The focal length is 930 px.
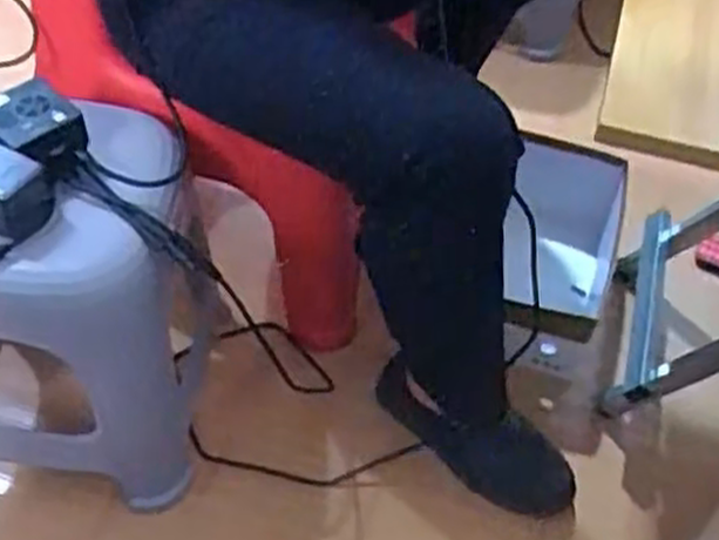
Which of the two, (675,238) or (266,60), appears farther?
(675,238)

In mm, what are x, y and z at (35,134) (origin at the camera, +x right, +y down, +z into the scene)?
(-298, -125, 831)

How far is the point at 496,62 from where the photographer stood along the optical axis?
1579mm

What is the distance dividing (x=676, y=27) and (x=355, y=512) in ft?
1.810

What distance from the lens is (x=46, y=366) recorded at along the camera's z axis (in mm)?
1071

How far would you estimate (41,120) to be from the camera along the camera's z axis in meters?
0.845

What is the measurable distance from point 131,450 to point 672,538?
57.7cm

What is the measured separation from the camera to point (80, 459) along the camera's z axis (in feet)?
2.918

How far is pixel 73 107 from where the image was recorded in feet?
2.848

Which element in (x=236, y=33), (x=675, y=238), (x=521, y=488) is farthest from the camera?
(x=675, y=238)

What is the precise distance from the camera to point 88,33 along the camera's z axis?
3.373ft

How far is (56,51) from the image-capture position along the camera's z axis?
1066mm

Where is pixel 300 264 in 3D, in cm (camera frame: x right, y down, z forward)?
(-6.7, -0.6, 105.3)

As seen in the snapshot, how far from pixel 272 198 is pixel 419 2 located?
0.264 meters

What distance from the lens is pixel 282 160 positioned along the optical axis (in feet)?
3.039

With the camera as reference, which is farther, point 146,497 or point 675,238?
point 675,238

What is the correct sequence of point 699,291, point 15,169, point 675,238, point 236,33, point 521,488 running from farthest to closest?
point 699,291
point 675,238
point 521,488
point 236,33
point 15,169

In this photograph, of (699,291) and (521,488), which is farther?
(699,291)

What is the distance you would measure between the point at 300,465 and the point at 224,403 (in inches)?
4.51

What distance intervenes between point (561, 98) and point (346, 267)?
63.4cm

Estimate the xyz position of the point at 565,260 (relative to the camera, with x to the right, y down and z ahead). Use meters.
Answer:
(0.259, -0.013, 1.208)

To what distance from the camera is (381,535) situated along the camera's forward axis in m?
0.960

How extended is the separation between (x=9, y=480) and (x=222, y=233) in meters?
0.473
